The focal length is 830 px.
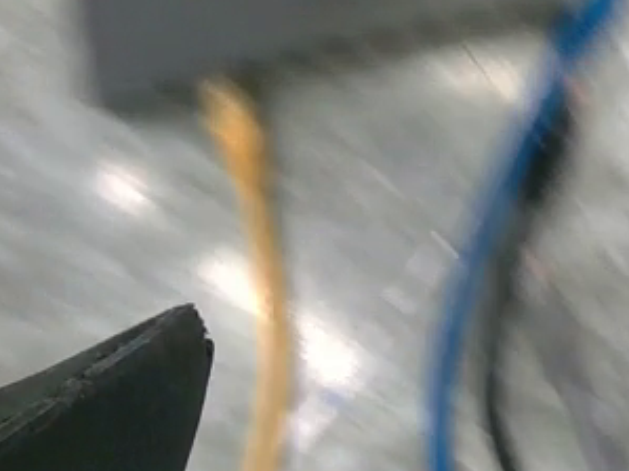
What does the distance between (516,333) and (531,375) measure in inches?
0.58

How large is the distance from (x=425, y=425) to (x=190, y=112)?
0.136 metres

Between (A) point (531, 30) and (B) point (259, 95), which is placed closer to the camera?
(A) point (531, 30)

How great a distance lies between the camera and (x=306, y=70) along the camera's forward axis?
0.290 meters

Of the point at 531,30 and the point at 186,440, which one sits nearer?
the point at 186,440

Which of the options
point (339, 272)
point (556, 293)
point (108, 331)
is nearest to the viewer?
point (556, 293)

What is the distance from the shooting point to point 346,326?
0.936ft

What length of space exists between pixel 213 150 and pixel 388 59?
0.225 feet

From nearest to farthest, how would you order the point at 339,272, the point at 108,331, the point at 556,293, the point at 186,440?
the point at 186,440 → the point at 556,293 → the point at 339,272 → the point at 108,331

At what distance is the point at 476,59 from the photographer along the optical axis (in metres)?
0.274

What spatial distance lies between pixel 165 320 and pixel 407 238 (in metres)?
0.149

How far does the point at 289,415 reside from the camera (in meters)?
0.290

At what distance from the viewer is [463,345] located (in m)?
0.273

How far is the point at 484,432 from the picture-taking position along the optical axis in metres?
0.271

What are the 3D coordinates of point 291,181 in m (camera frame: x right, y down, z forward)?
(-0.007, -0.019, 0.291)

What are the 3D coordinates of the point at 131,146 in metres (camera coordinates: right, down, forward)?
(-0.063, -0.032, 0.308)

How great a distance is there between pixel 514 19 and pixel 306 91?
0.247ft

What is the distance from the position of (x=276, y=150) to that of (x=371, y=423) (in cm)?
9.9

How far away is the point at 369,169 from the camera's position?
11.18 inches

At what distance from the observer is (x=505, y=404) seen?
27.0 cm

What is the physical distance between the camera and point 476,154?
27.4 cm

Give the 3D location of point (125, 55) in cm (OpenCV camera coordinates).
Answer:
(-6.0, -5.8, 28.1)

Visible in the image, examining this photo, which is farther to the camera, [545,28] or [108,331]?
[108,331]
